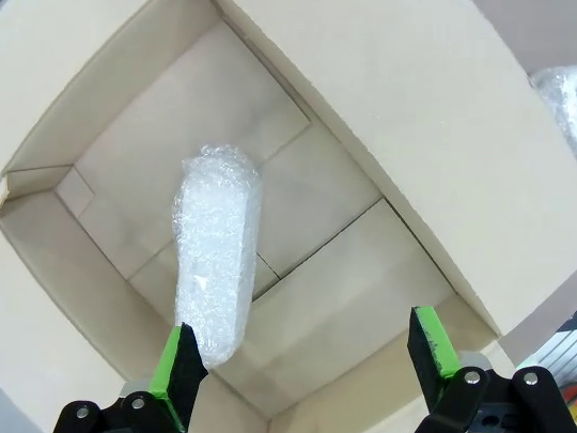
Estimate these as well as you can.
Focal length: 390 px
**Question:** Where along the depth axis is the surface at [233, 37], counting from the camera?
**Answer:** 31.4 centimetres

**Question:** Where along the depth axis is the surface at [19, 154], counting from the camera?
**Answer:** 24.6 centimetres

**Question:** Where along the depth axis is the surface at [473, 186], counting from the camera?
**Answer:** 23.1 centimetres

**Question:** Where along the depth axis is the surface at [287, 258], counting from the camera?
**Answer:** 35.5 centimetres

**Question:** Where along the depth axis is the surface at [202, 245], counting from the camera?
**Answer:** 27.4 centimetres

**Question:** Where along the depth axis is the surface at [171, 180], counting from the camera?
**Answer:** 34.3 centimetres

